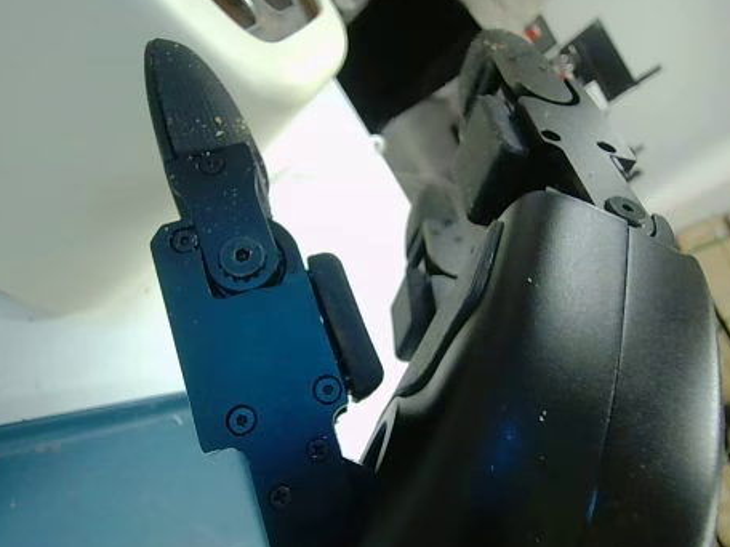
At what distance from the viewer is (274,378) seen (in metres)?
0.068

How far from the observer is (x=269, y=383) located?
68 millimetres

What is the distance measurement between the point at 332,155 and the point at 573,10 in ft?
11.749

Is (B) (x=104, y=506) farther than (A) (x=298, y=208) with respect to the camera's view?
No

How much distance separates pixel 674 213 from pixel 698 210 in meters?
0.126

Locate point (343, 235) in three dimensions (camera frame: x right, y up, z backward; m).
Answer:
(-0.020, 0.034, -0.443)

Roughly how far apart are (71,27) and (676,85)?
3689 mm

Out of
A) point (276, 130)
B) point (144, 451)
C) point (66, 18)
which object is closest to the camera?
point (66, 18)

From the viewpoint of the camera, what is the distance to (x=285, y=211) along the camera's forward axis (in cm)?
39.0

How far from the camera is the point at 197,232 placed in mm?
74

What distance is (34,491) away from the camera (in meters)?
0.178

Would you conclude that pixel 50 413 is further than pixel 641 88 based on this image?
No

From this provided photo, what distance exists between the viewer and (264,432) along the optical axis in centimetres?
6.6

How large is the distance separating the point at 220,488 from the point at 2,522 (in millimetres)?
88

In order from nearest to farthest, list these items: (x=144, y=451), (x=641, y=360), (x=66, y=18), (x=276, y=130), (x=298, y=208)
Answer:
(x=641, y=360) → (x=66, y=18) → (x=276, y=130) → (x=144, y=451) → (x=298, y=208)

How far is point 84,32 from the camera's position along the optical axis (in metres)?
0.135

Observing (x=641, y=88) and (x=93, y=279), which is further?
(x=641, y=88)

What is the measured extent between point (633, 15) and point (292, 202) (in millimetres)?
3633

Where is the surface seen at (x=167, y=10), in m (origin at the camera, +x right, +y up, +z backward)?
(-0.051, 0.068, -0.131)

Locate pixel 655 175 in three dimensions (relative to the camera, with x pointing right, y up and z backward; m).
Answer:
(1.842, 0.623, -3.044)

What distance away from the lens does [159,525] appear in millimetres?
203

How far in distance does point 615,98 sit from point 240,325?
3.609 metres

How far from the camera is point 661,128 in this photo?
3041mm
